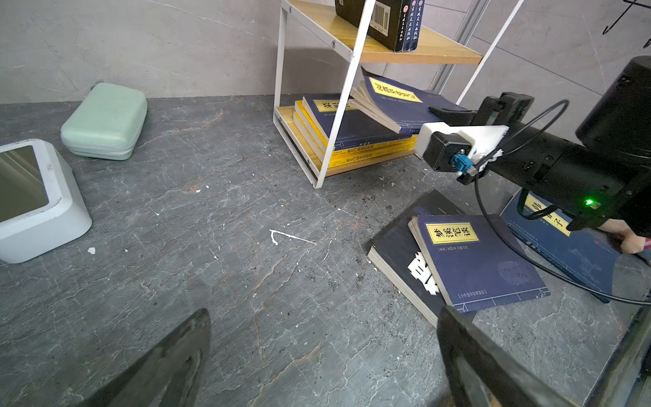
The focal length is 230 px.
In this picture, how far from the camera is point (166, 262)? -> ~27.2 cm
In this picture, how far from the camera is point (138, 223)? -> ~29.6 cm
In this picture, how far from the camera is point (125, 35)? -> ~41.0 cm
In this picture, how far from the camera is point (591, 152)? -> ~21.2 cm
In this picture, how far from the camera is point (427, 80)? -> ~85.6 cm
